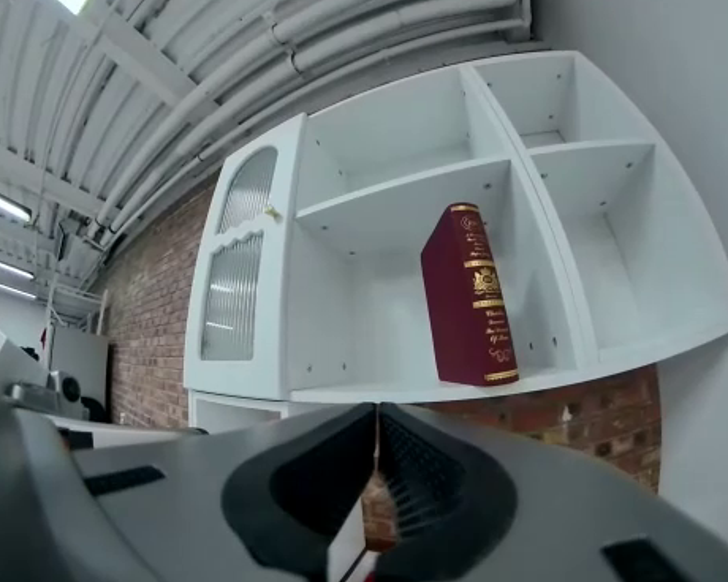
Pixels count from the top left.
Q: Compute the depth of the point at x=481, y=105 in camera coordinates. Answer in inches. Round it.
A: 14 in
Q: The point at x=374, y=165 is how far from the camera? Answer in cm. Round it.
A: 68 cm
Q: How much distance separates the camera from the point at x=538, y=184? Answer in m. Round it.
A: 0.27 m
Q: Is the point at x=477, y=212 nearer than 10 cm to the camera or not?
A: No
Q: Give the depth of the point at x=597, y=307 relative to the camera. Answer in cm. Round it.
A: 37 cm
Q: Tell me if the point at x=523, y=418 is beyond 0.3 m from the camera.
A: Yes
